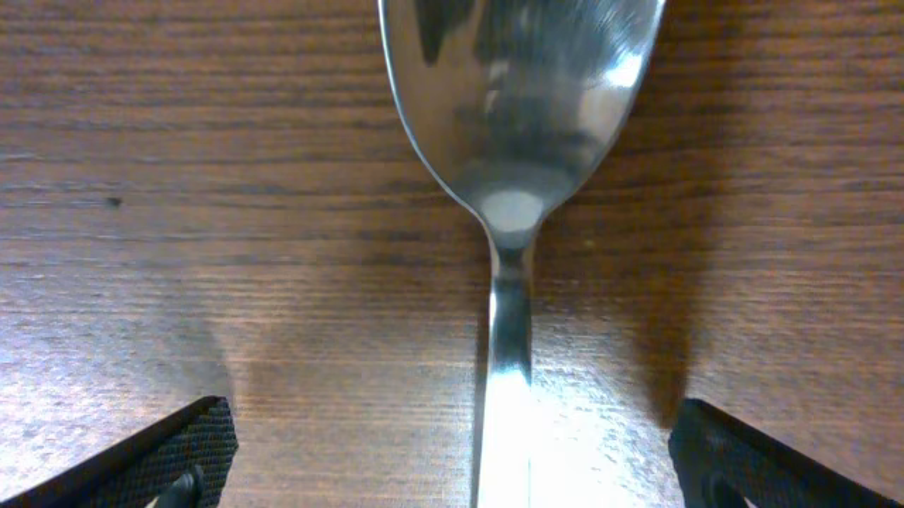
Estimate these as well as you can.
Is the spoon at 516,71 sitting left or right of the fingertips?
Right
